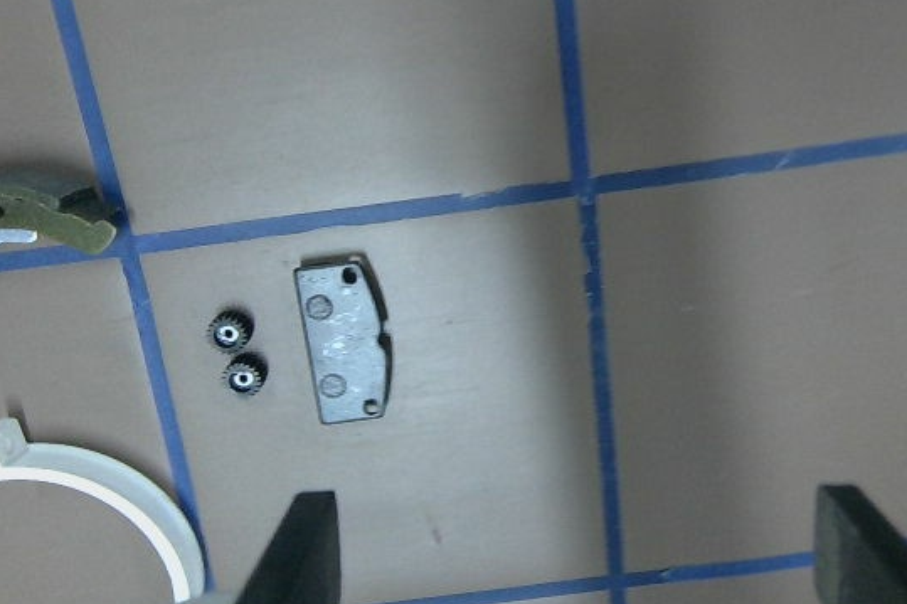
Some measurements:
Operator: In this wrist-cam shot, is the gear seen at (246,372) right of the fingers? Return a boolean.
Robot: False
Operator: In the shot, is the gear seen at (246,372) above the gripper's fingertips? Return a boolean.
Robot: True
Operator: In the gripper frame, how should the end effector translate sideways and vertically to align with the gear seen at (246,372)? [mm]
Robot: 176 to the left / 68 down
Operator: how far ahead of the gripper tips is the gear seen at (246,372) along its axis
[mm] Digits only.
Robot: 315
